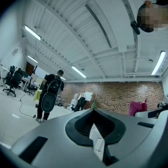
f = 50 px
> What depth does the camera see the spot at pixel (81, 103) at, in feet? Answer in JSON.
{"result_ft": 8}
> Camera-wise, the spot at pixel (71, 86) or the spot at pixel (96, 53), which is closer? Answer in JSON.
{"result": "spot at pixel (96, 53)"}
> Is the spot at pixel (93, 92) more distant from the camera than 20 feet? Answer in JSON.
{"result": false}
> Need depth of the spot at pixel (65, 100) from the camera. Measure in feet. Answer in JSON.
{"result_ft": 16}
> what is distance of the spot at pixel (137, 97) to the camera
Measure in feet. Answer in JSON.
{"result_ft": 5}
> Depth to the spot at pixel (112, 79), please. Measure in feet. Answer in JSON.
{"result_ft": 9}
> The spot at pixel (65, 100) is how far from the spot at pixel (112, 79), in feet? Answer in JSON.
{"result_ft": 15}
